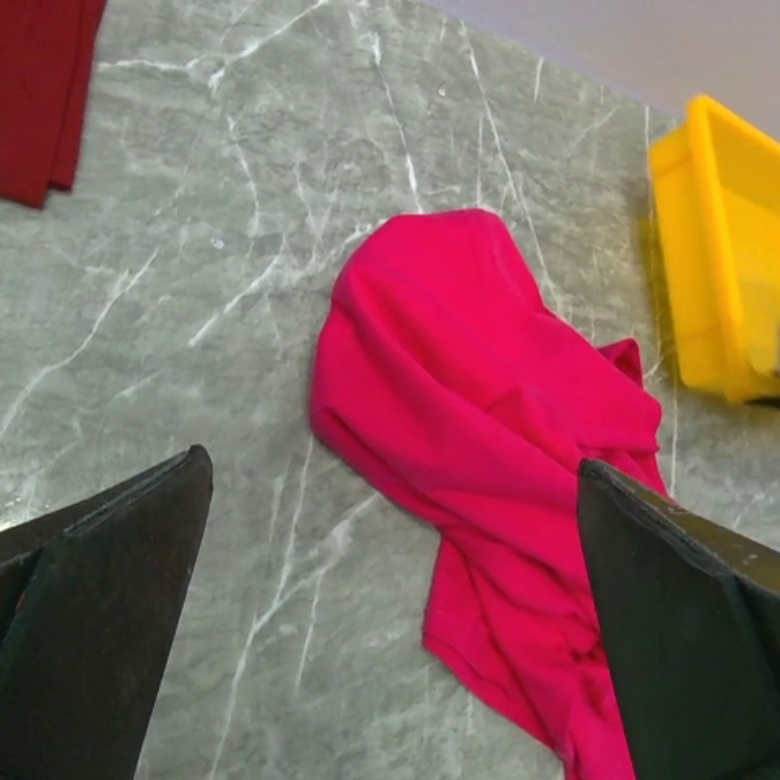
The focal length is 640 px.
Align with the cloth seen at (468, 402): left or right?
right
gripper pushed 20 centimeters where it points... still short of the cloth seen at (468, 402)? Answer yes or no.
no
